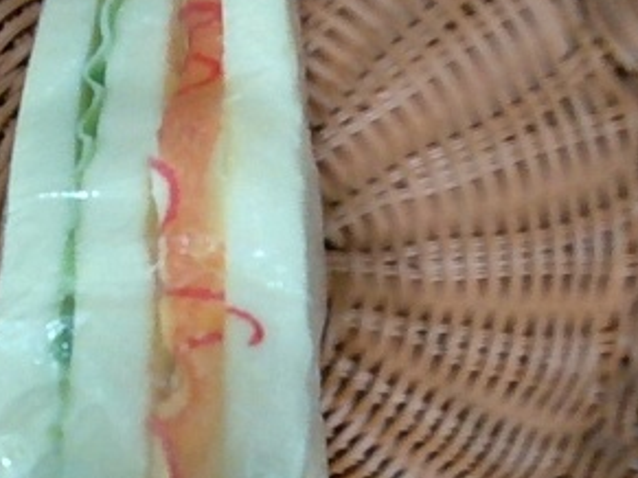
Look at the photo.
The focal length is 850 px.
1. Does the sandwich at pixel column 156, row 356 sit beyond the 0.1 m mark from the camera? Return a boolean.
True
